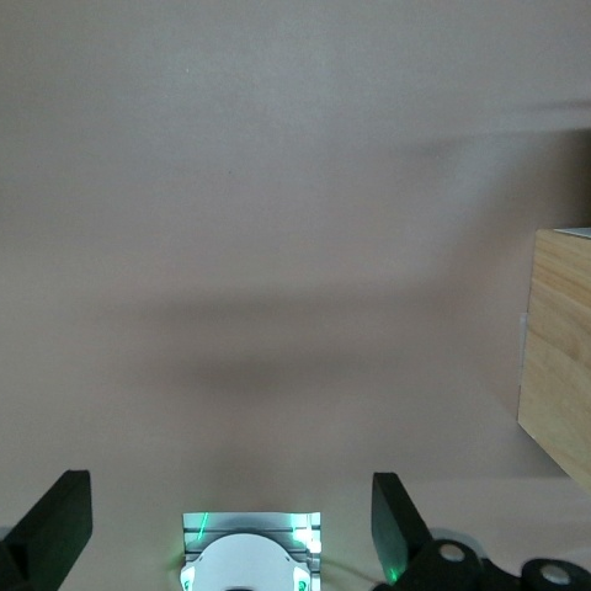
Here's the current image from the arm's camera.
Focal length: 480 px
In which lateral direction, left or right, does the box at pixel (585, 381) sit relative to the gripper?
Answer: Right
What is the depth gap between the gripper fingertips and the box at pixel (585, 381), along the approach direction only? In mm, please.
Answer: 271mm
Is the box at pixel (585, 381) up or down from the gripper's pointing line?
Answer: Down
